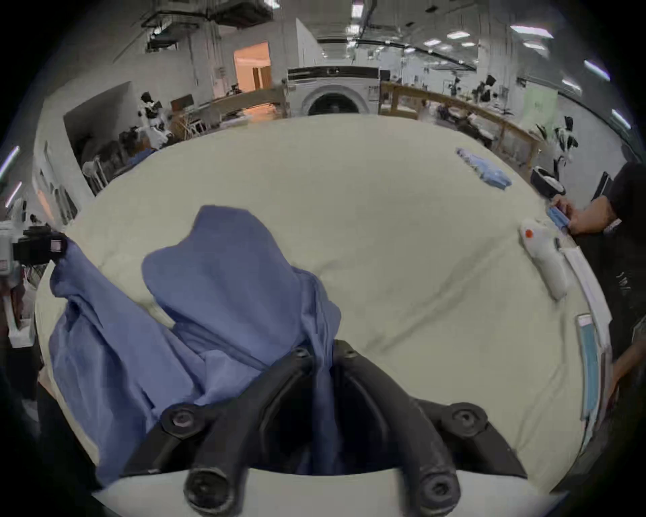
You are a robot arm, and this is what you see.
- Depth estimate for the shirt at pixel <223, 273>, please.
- 13 centimeters
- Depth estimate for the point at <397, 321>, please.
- 13 centimeters
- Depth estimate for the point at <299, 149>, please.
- 36 centimeters
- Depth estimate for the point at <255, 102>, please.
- 105 centimeters
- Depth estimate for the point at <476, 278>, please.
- 15 centimeters
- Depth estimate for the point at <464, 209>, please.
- 22 centimeters
